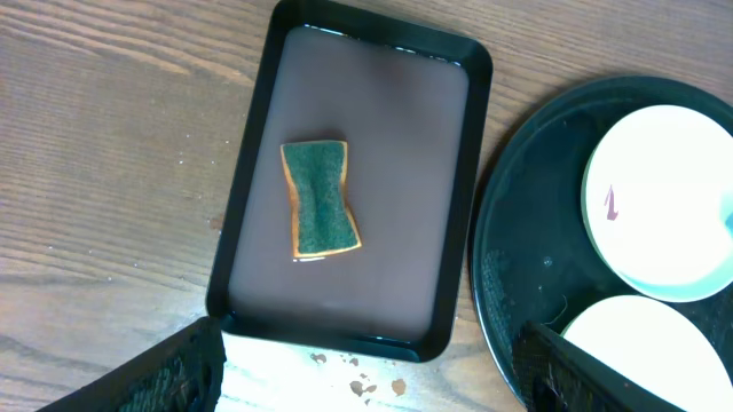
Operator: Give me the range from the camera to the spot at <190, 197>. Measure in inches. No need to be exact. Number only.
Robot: 12
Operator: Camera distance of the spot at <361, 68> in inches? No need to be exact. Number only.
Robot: 13
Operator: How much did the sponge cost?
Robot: The photo can't show what the sponge cost, so I can't tell.
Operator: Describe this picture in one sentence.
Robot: A green and orange sponge lies in a black rectangular tray of murky liquid on a wooden surface, next to a dark round tray holding white round dishes, with black gripper fingers at the bottom edge.
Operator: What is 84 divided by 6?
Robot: 84 divided by 6 is 14.
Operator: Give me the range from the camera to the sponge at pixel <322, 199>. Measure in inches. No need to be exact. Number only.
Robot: 12
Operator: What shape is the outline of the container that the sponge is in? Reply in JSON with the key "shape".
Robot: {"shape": "rectangle"}
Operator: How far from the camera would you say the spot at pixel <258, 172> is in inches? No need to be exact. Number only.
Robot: 12
